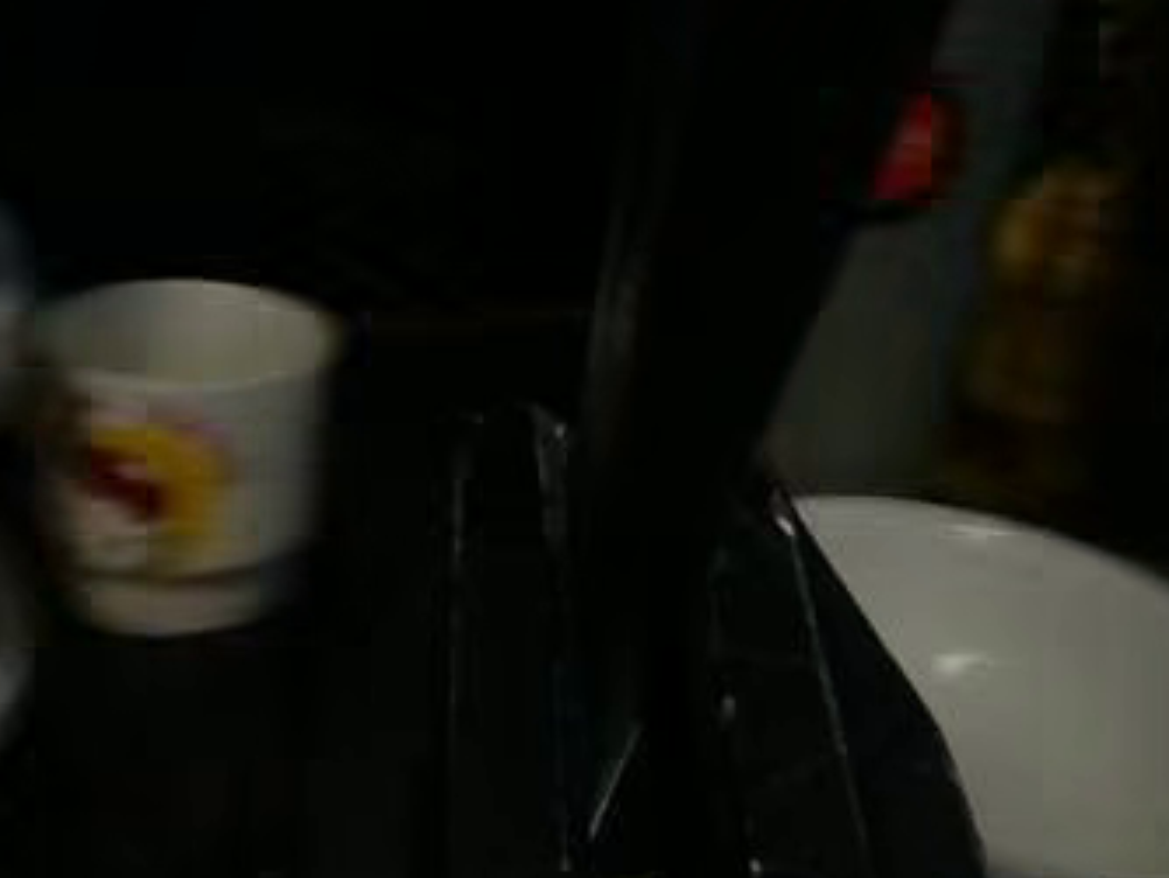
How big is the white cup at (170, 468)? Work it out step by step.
True span ≈ 10.6 cm
Edges: (150, 631), (194, 280)
Span in the image = √((194 - 150)² + (631 - 280)²) = 354 px
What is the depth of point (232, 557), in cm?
40.9
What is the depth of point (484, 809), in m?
0.065
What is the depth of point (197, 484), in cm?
39.6
